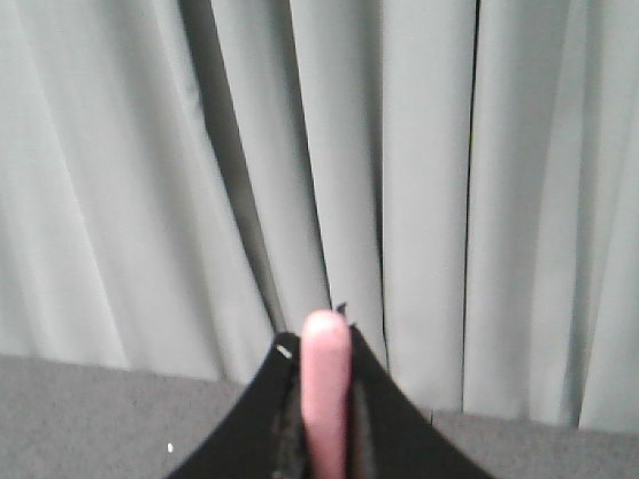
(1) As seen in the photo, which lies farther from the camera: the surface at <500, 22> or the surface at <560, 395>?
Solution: the surface at <560, 395>
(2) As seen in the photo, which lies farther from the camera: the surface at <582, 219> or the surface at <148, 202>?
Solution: the surface at <148, 202>
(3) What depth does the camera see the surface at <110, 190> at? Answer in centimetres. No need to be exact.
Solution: 58 cm
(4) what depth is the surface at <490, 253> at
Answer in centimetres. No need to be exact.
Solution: 51 cm
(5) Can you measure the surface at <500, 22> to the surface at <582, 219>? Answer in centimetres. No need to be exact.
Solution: 19 cm
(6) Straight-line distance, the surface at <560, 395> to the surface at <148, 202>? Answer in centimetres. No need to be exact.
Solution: 45 cm
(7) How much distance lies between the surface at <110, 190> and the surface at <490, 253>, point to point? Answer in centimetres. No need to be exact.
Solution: 38 cm
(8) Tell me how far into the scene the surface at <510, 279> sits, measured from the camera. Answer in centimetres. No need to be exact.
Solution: 52 cm
